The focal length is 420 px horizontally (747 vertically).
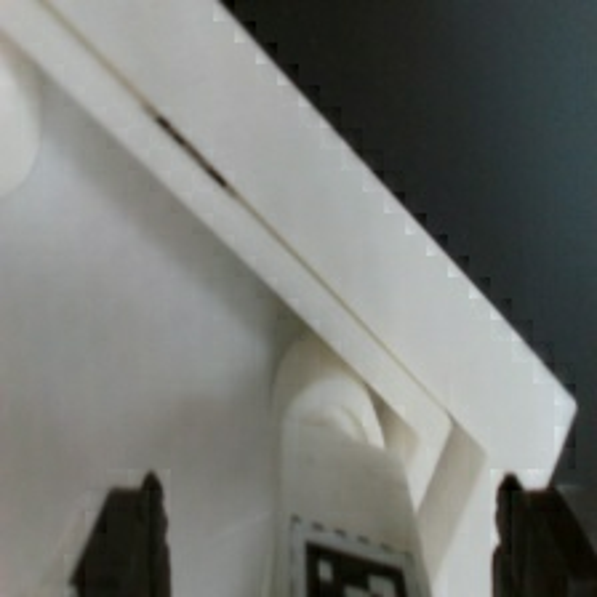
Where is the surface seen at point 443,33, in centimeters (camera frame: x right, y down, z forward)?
(4.4, -4.6, 13.2)

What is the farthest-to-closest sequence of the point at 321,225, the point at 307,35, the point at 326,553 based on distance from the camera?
the point at 307,35 > the point at 321,225 > the point at 326,553

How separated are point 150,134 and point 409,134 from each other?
0.079m

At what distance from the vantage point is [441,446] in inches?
4.68

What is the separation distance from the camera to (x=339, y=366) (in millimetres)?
125

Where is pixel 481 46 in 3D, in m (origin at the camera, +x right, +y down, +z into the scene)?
(0.056, -0.044, 0.133)

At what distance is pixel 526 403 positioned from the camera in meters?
0.119

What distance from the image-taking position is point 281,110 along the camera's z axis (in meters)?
0.103

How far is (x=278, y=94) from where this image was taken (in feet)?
0.335

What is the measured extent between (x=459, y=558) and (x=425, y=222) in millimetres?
59

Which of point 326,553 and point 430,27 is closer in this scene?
point 326,553

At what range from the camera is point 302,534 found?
0.088 metres

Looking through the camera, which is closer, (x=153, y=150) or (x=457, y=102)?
(x=153, y=150)

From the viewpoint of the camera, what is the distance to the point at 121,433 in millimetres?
141

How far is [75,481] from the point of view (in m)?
0.142

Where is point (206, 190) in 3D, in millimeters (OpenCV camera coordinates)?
(-24, -14, 105)

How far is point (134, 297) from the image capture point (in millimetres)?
135

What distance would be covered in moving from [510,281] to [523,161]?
0.023m

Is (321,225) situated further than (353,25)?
No

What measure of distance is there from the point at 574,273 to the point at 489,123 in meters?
0.044

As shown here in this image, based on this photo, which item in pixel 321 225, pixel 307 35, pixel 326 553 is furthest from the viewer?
pixel 307 35

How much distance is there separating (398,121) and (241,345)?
65 millimetres
